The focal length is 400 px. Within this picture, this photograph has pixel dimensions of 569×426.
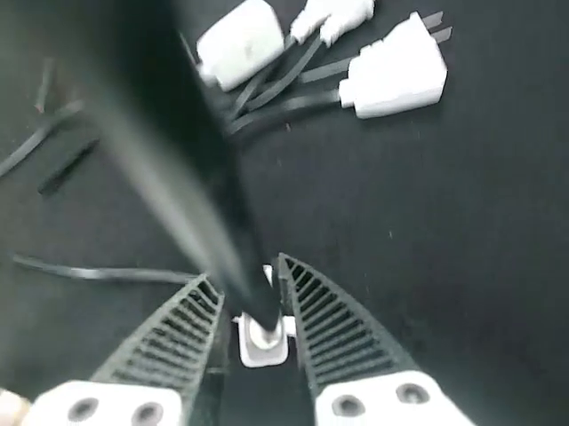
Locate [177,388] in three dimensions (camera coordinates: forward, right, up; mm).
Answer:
(81, -20, -36)

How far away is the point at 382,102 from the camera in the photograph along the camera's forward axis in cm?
22.2

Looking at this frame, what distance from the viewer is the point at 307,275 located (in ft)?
0.37

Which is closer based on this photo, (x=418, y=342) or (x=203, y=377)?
(x=203, y=377)

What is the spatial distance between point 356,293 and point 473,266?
6.0 cm

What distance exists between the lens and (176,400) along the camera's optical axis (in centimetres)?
7.4

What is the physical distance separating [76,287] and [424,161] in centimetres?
20.5

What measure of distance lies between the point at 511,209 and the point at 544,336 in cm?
6.3

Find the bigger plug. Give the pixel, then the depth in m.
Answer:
(395, 76), 0.215 m

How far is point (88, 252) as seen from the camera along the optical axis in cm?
23.1

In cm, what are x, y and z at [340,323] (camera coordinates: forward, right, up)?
(9.6, 1.4, -2.7)

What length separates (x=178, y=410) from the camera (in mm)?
72

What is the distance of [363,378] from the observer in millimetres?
83

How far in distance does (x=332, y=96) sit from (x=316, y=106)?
0.037 feet

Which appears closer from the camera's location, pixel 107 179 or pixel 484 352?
pixel 484 352

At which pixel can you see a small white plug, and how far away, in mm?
(260, 342), 117 mm

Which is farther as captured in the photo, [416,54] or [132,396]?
[416,54]

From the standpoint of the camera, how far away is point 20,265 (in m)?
0.23

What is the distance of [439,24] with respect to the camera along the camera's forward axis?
0.24 meters
